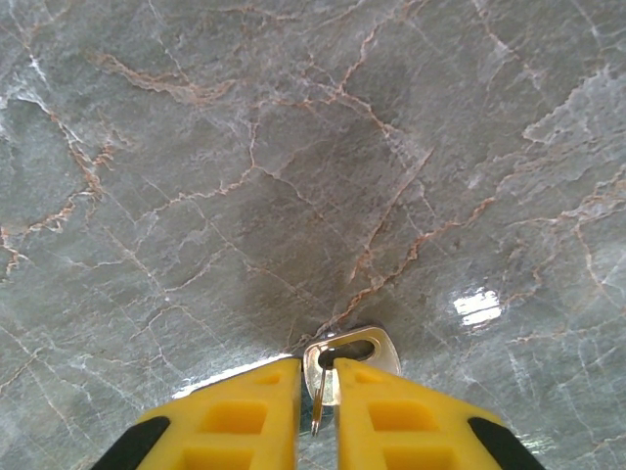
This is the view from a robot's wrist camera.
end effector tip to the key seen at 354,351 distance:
12 mm
